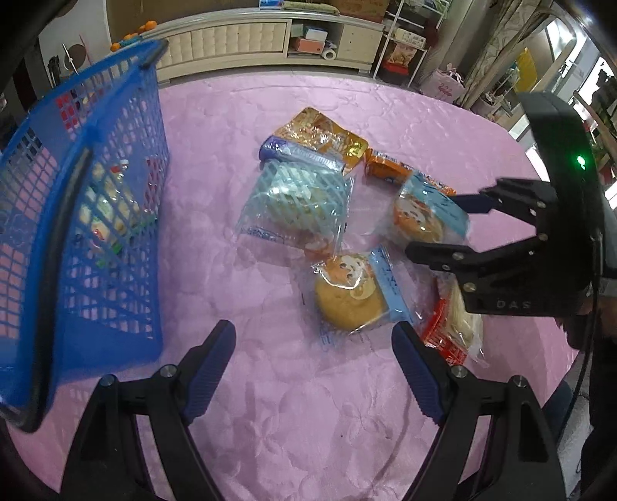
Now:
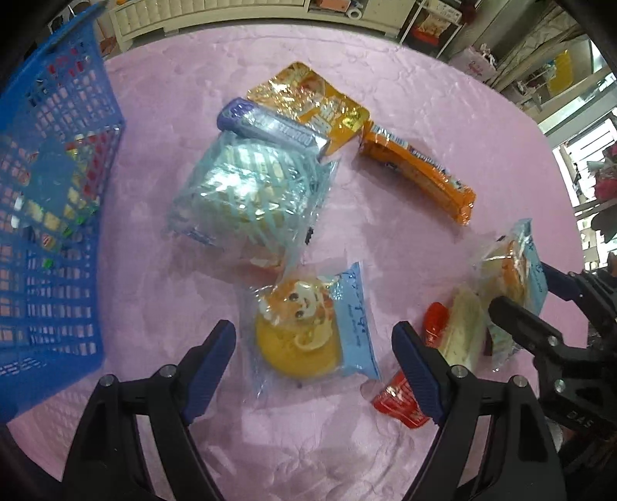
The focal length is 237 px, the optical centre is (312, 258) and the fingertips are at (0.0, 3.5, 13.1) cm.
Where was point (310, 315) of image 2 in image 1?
[357, 276]
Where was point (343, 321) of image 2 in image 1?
[381, 278]
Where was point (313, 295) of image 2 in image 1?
[356, 263]
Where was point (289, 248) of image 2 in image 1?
[334, 234]
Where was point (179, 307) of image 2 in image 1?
[245, 292]
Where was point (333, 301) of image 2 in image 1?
[371, 266]
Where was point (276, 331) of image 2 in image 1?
[334, 291]
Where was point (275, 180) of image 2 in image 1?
[321, 186]
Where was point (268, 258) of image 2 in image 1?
[319, 242]
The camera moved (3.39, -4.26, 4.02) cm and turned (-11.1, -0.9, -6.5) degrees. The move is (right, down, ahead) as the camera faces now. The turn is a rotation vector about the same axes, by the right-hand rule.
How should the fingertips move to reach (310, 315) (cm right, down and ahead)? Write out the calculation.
Match in image 1: (357, 276)
Lens distortion: small
Without the rotation = (357, 276) rotated by (11.1, 0.9, 6.5) degrees = (361, 235)
Parallax in y = 235 − 315 = -80 px
Pixels from centre = 235 − 258 = -23 px
Depth = (focal length × move down − pixels from centre × move ahead) / parallax = (237 × (-4.26) − (-23) × 4.02) / (-80) = (-1009.62 − (-92.46)) / (-80) = -917.16 / (-80) = 11.5 cm
Right of the camera = (x − centre x) × depth / focal length = (310 − 312) × 11.5 / 237 = -0.1 cm
Down from the camera = (y − centre y) × depth / focal length = (315 − 258) × 11.5 / 237 = 2.8 cm
From the fingertips = (right, down, depth) − fingertips = (-0.1, 2.8, 11.5) − (0.0, 3.5, 13.1) = (-0.1, -0.7, -1.6) cm
Would closing now pinch that exact spot? maybe
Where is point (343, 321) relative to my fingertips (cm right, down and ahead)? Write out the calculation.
Match in image 1: (381, 278)
Lens distortion: small
Without the rotation = (381, 278) rotated by (11.1, 0.9, 6.5) degrees = (385, 240)
Parallax in y = 240 − 321 = -81 px
Pixels from centre = 240 − 258 = -18 px
Depth = (focal length × move down − pixels from centre × move ahead) / parallax = (237 × (-4.26) − (-18) × 4.02) / (-81) = (-1009.62 − (-72.36)) / (-81) = -937.26 / (-81) = 11.6 cm
Right of the camera = (x − centre x) × depth / focal length = (343 − 312) × 11.6 / 237 = 1.5 cm
Down from the camera = (y − centre y) × depth / focal length = (321 − 258) × 11.6 / 237 = 3.1 cm
From the fingertips = (right, down, depth) − fingertips = (1.5, 3.1, 11.6) − (0.0, 3.5, 13.1) = (1.5, -0.4, -1.5) cm
Would closing now pinch that exact spot? yes
